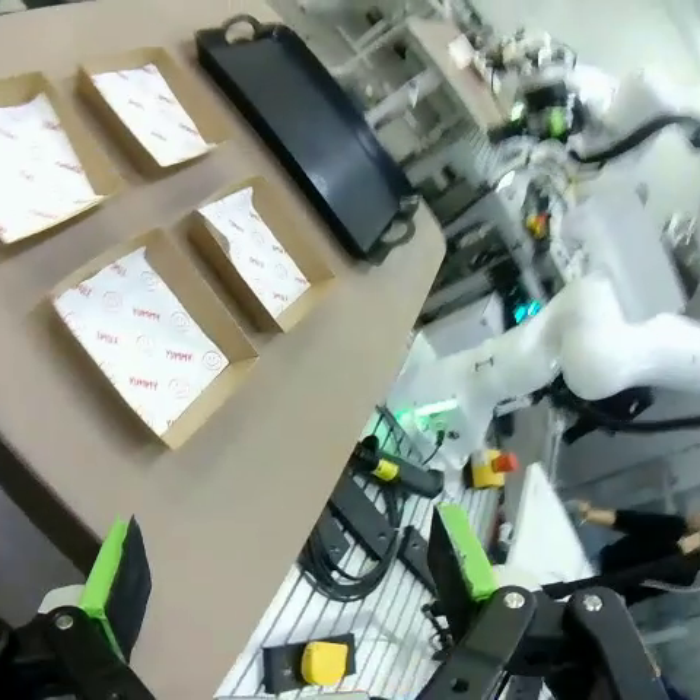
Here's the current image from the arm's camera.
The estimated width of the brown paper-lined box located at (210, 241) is 0.15 meters.
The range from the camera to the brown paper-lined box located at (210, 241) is 0.48 meters.
